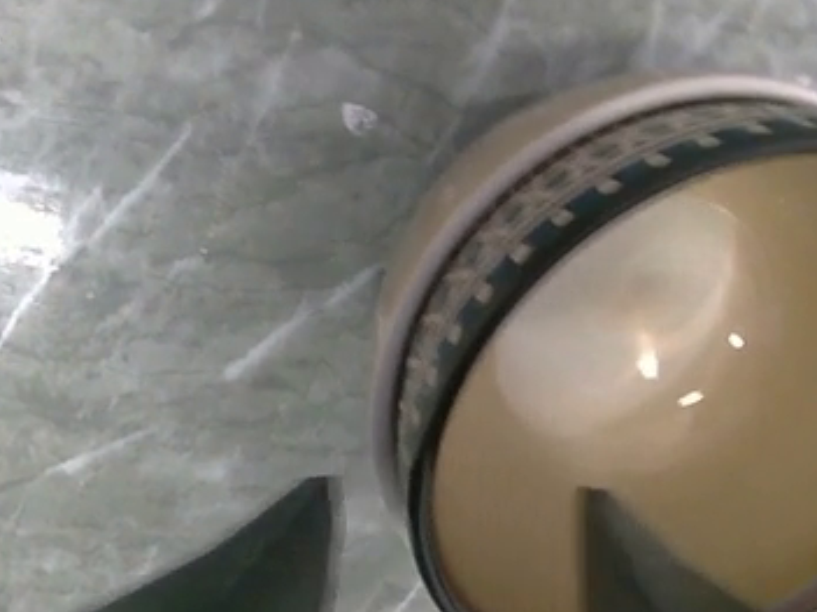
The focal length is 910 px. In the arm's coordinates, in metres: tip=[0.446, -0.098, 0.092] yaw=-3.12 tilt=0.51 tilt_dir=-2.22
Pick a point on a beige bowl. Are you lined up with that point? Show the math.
Beige bowl: pixel (732, 308)
Spot straight below the gripper: (364, 322)
Error right in the image ~ 0.073 m
Error up in the image ~ 0.009 m
Image right, in the arm's axes = (cos(yaw), sin(yaw)) = (cos(-3.12), sin(-3.12)) = (-1.000, -0.022)
Image up, in the arm's axes = (-sin(yaw), cos(yaw)) = (0.022, -1.000)
Move = error right * image right + error up * image up = 0.073 * (-1.000, -0.022) + 0.009 * (0.022, -1.000) = (-0.073, -0.011) m
Target = tip + move = (0.446, -0.098) + (-0.073, -0.011) = (0.373, -0.109) m
Distance to move = sqrt((-0.073)**2 + (-0.011)**2) = 0.074 m
Lined up (within 0.02 m)? 0.074 >= 0.02, so no
